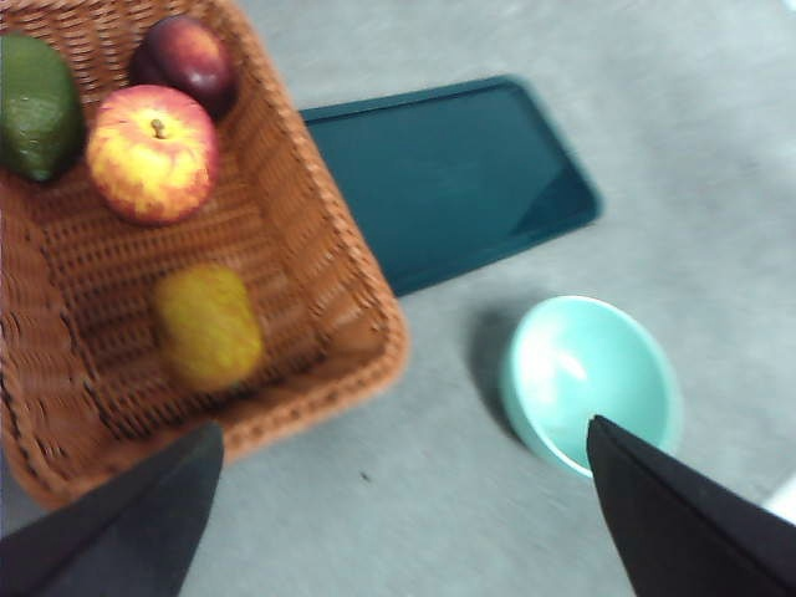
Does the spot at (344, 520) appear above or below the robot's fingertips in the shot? The spot at (344, 520) appears below the robot's fingertips in the shot.
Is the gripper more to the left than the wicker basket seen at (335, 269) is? No
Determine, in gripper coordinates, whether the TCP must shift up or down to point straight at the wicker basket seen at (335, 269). The gripper should go down.
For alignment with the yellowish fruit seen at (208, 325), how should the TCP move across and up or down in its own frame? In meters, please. You'd move 0.10 m to the left and 0.04 m down.
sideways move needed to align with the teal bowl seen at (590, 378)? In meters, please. Best guess: 0.14 m to the right.
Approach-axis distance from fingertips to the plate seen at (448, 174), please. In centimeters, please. 36 cm.
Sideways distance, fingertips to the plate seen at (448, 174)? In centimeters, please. Maybe 3 cm to the right.
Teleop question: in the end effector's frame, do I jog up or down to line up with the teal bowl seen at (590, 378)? It's down.
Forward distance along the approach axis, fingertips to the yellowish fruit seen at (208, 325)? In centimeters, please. Approx. 16 cm.
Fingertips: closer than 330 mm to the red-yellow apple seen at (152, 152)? Yes
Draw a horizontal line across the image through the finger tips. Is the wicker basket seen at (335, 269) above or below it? In the image, the wicker basket seen at (335, 269) is above the finger tips.
